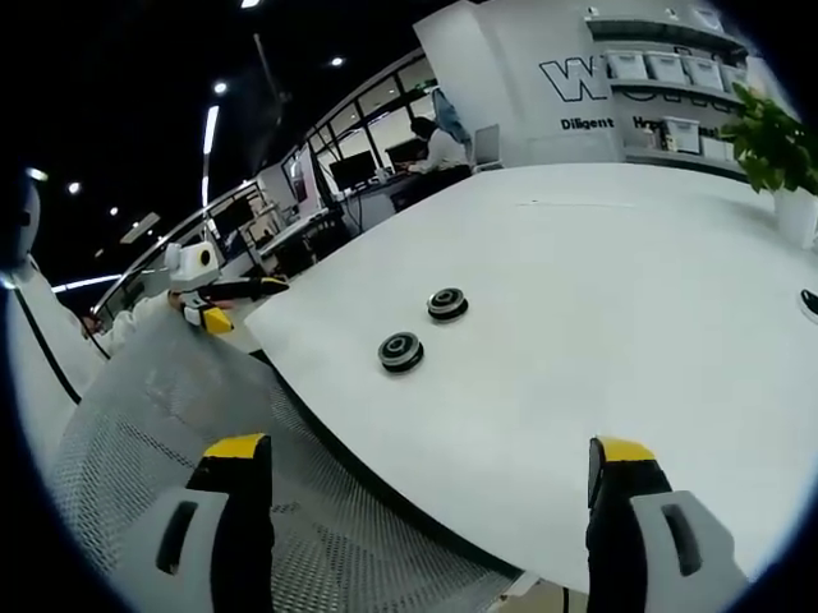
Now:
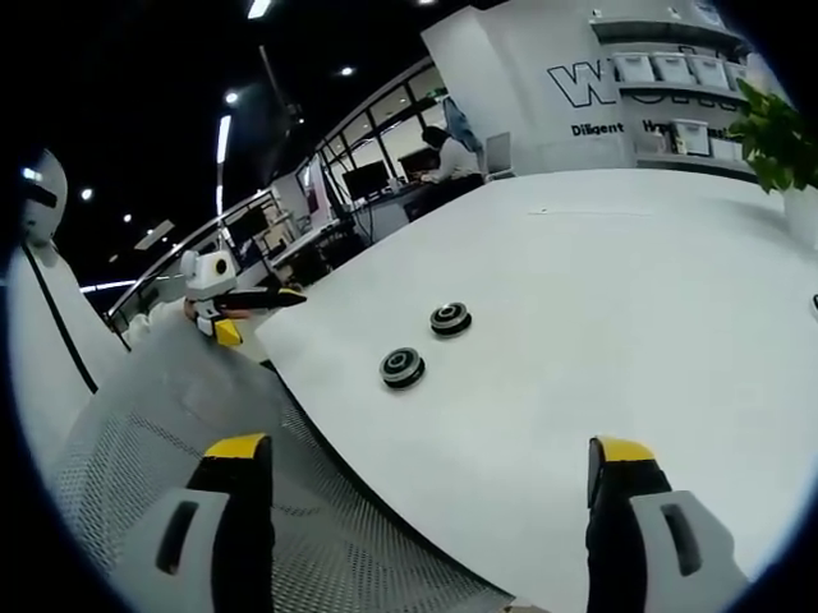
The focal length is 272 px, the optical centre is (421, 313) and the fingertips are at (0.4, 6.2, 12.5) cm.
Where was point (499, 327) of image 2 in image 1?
[494, 314]
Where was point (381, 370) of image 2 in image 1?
[380, 354]
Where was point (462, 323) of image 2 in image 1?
[458, 309]
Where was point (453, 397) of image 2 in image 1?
[453, 381]
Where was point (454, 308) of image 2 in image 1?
[451, 293]
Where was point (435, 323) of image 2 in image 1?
[431, 308]
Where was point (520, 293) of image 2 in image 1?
[515, 280]
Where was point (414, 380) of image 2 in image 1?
[413, 365]
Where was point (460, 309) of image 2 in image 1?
[457, 295]
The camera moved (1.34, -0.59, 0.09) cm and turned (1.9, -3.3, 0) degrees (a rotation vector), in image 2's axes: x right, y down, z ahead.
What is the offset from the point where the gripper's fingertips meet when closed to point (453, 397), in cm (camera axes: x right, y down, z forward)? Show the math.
Match in image 1: (453, 381)
Lens distortion: small
Without the rotation = (453, 381) rotated by (-1.9, 3.3, 0) degrees = (469, 391)
Shift in x = 469 - 453 = 16 px
Pixels from centre = 469 - 421 = 48 px
Depth = (focal length * move right - pixels from centre * move ahead) / shift = (272 * 1.34 - 48 * 0.09) / 16 = (364.48 - 4.32) / 16 = 360.16 / 16 = 22.5 cm
Right of the camera ~ 2.7 cm
Down from the camera ~ 7.2 cm
Offset = (right, down, depth) - fingertips = (2.7, 7.2, 22.5) - (0.4, 6.2, 12.5) = (2.3, 1.0, 10.0) cm
Would closing now pinch that exact spot? no
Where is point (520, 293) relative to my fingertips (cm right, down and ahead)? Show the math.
Match in image 1: (515, 280)
Lens distortion: too large to triangulate
Depth by eye ~ 30.5 cm
Right of the camera ~ 11.7 cm
Down from the camera ~ -2.5 cm
Offset = (right, down, depth) - fingertips = (11.7, -2.5, 30.5) - (0.4, 6.2, 12.5) = (11.3, -8.7, 18.0) cm
Would closing now pinch that exact spot? no
